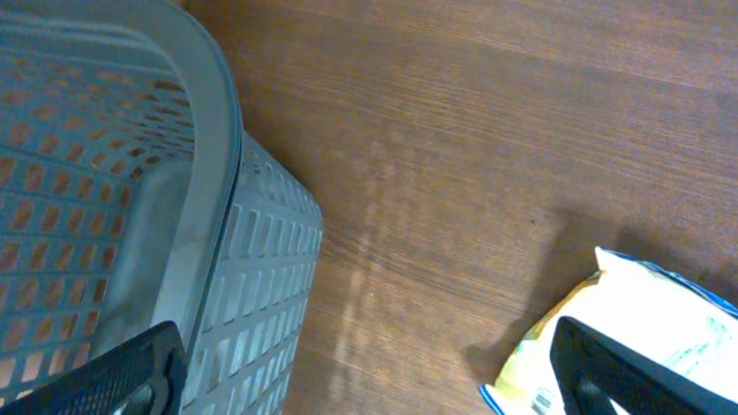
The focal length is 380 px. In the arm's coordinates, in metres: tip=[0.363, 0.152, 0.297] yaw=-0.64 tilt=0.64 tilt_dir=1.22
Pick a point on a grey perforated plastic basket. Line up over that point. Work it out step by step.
Grey perforated plastic basket: pixel (134, 163)
Going straight down, the gripper lands at: (429, 286)
Gap right in the picture ≈ -0.321 m
Gap up in the picture ≈ 0.131 m
Picture right, in the arm's axes = (cos(yaw), sin(yaw)) = (cos(-0.64), sin(-0.64)) = (0.802, -0.597)
Picture up, in the arm's axes = (-sin(yaw), cos(yaw)) = (0.597, 0.802)
Move = gap right × picture right + gap up × picture up = -0.321 × (0.802, -0.597) + 0.131 × (0.597, 0.802) = (-0.179, 0.297) m
Target = tip + move = (0.363, 0.152) + (-0.179, 0.297) = (0.184, 0.449) m
Distance to move = √((-0.179)² + 0.297²) = 0.347 m
Lined up before moving (within 0.02 m)? 0.347 ≥ 0.02, so no
